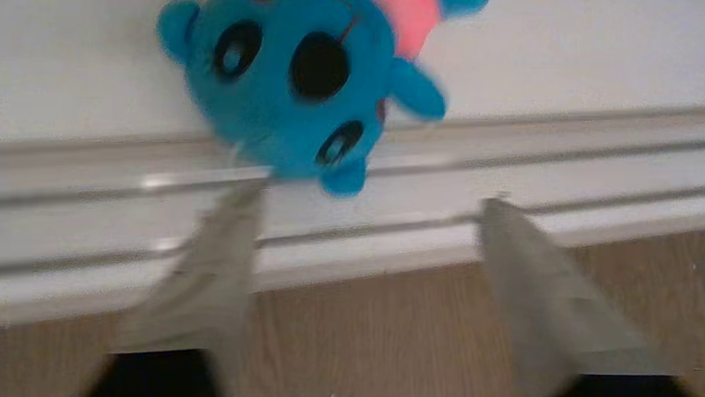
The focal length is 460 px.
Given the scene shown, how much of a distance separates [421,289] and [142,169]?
9.35 inches

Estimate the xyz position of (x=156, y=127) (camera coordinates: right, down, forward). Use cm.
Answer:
(-11.7, -4.2, 27.4)

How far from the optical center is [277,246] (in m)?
0.30

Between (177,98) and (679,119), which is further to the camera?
(679,119)

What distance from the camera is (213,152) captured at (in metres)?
0.28

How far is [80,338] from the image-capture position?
0.999ft

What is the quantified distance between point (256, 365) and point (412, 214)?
0.537 feet

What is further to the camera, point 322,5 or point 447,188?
point 447,188

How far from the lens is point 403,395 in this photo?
0.38 m

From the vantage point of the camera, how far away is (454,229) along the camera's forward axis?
0.34 metres

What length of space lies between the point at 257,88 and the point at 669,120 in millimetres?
363

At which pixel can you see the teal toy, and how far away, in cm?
(300,66), 21.9 cm

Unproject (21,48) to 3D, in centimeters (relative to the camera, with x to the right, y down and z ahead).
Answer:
(-18.5, -8.4, 25.4)

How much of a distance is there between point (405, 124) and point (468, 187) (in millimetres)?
66

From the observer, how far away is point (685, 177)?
1.350ft

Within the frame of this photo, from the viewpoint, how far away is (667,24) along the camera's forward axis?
1.344 feet

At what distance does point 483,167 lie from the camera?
347 millimetres
